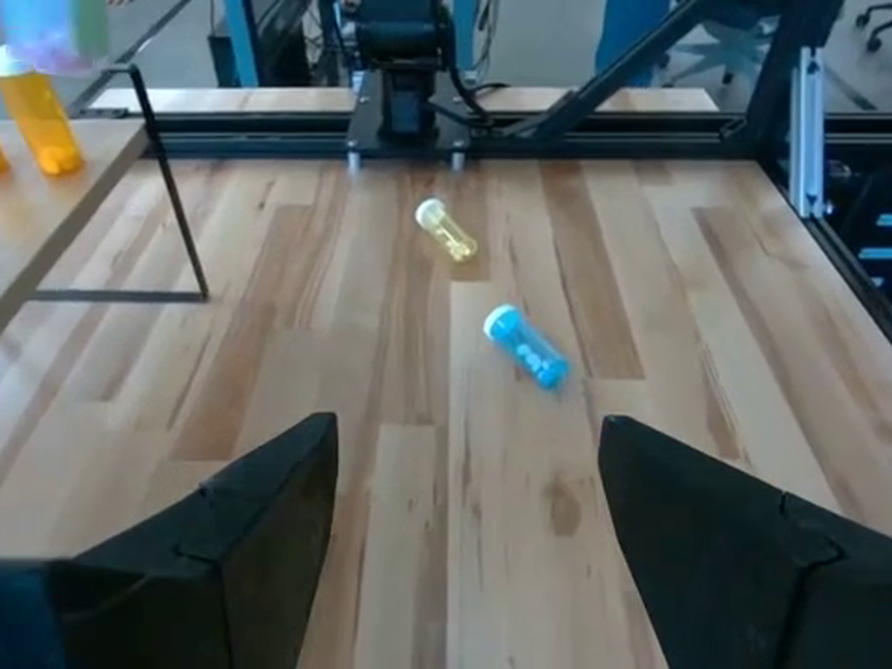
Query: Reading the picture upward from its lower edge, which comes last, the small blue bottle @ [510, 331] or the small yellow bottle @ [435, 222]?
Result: the small yellow bottle
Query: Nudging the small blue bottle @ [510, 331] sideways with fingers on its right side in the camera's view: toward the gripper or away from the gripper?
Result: toward the gripper
